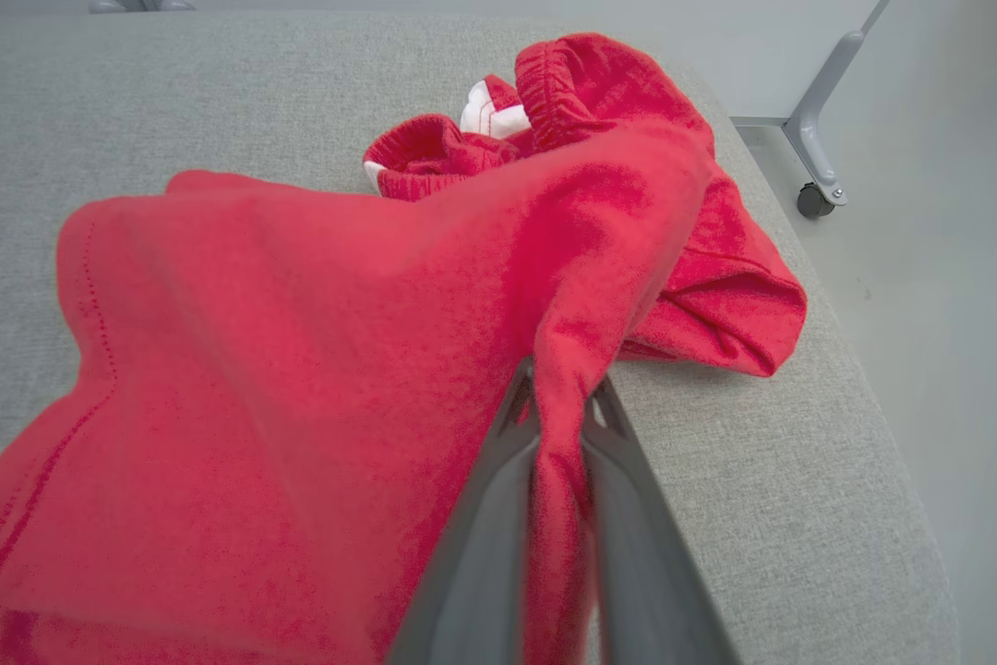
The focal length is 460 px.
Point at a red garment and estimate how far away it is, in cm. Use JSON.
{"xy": [200, 523], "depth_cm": 13.1}
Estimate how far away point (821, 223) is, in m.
0.875
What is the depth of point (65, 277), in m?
0.148
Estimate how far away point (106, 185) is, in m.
0.201
